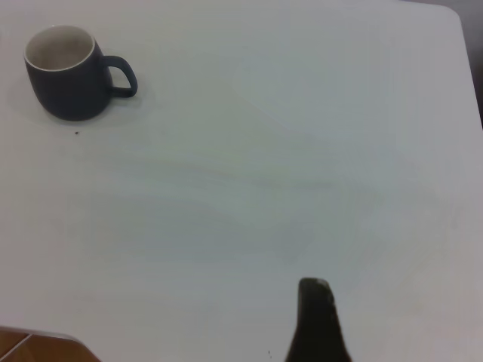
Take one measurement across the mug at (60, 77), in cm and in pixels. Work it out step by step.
Real span ≈ 9.4 cm
Opposite edges: (34, 91), (103, 55)
Span in the image = √((103 - 34)² + (91 - 55)²) = 78 px
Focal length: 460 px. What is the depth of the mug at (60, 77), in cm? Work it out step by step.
Depth = focal length · real span / span in the image = 460 · 9.4 / 78 = 55.4 cm
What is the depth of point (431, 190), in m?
0.542
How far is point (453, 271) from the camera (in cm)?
49.1
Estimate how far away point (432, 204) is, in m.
0.532
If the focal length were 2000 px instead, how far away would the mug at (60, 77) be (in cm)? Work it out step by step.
Depth = focal length · real span / span in the image = 2000 · 9.4 / 78 = 241.0 cm
